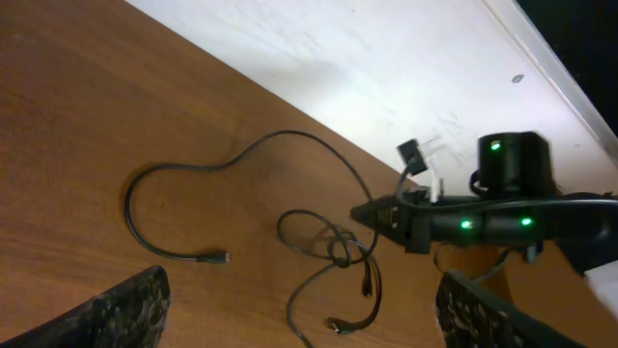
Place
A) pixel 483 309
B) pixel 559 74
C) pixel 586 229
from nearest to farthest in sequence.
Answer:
pixel 483 309 → pixel 586 229 → pixel 559 74

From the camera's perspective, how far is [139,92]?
45.7cm

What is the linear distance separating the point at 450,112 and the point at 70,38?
66.2 centimetres

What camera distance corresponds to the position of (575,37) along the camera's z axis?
570 millimetres

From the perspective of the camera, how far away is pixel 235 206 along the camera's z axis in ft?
1.566

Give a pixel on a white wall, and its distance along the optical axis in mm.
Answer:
[386,58], 560 mm

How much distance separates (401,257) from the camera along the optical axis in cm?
67.8

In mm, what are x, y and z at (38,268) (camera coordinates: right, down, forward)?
(-269, 93, 307)

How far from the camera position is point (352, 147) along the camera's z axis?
0.742 m

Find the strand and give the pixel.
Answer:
[174,165]

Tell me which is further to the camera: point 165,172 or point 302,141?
point 302,141

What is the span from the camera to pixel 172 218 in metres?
0.410

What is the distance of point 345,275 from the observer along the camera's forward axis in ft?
1.824

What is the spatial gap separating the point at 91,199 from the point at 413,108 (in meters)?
0.575

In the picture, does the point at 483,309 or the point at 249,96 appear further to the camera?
the point at 249,96

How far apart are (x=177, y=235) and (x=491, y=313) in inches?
15.73

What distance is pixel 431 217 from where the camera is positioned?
1.200ft

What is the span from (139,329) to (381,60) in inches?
22.37

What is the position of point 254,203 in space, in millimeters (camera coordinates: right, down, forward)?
(-89, 46, 501)
